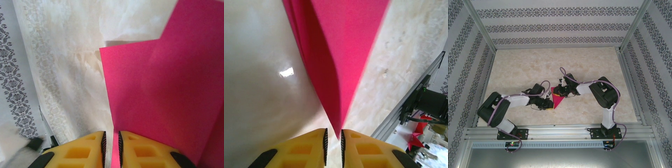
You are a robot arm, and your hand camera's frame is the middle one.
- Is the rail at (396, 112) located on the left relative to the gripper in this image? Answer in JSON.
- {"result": false}
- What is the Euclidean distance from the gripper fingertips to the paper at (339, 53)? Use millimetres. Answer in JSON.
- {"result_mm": 55}
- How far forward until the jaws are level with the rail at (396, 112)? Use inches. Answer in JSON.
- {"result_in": 6.7}
